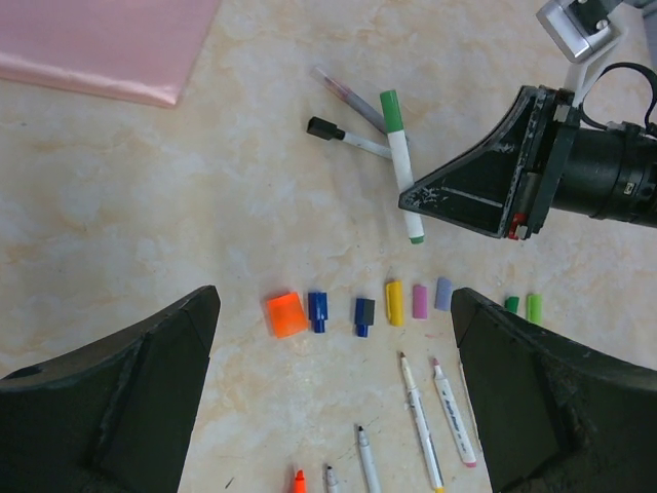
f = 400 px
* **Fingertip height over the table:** 18 cm
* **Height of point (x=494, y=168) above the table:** 13 cm
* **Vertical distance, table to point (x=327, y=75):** 0 cm
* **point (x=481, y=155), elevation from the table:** 12 cm
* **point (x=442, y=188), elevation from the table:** 9 cm
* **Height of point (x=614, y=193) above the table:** 17 cm
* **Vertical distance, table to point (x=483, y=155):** 13 cm
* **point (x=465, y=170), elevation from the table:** 11 cm
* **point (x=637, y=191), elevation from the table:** 18 cm
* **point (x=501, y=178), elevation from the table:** 13 cm
